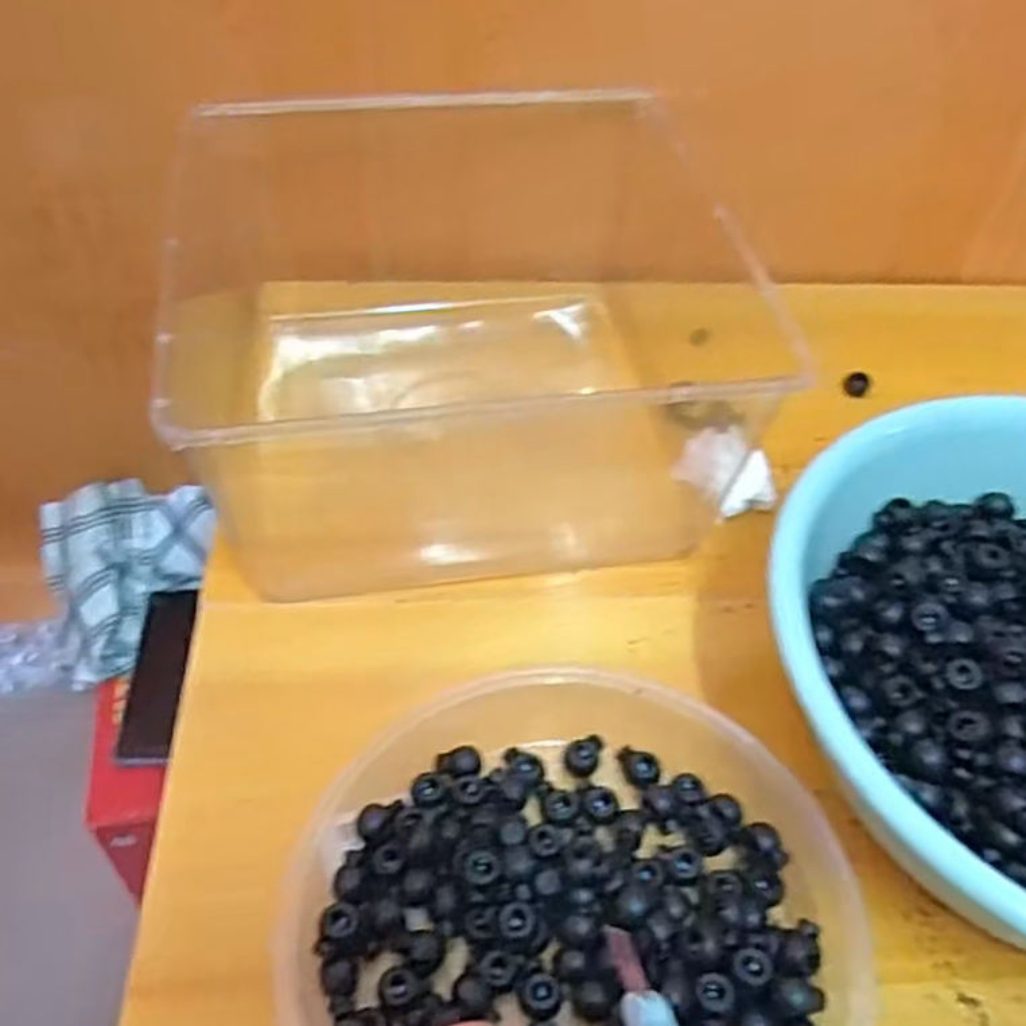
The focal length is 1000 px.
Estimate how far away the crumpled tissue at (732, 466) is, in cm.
59.2
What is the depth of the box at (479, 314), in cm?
62.6
